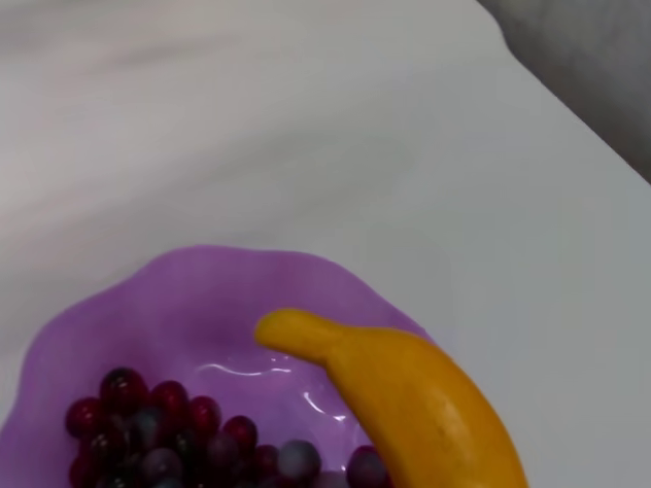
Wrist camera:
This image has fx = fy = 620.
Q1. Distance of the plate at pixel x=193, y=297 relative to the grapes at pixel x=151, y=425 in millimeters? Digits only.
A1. 70

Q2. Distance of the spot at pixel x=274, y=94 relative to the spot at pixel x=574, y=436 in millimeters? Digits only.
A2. 301

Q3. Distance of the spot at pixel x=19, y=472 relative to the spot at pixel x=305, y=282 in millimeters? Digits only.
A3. 151

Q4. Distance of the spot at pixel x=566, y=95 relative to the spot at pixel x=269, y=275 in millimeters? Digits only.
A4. 397

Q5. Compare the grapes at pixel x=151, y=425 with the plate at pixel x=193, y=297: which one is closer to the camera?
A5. grapes

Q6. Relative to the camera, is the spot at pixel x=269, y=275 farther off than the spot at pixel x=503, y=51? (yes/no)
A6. no

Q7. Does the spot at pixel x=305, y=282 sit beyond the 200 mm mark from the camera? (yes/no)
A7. yes

